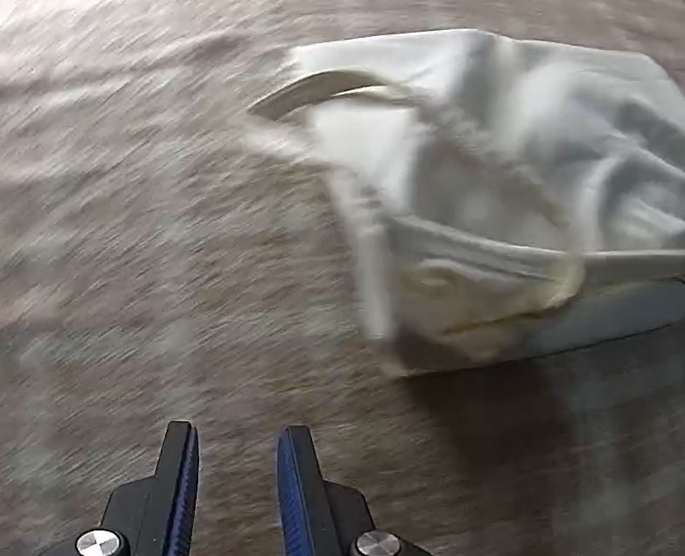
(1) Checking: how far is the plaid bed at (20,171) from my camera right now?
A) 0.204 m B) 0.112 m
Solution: A
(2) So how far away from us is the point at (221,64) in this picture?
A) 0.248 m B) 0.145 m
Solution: A
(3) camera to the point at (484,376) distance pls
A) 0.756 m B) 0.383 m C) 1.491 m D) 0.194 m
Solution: D
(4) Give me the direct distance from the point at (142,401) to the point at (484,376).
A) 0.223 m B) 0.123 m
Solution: B
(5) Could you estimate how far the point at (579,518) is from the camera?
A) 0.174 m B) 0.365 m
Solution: A
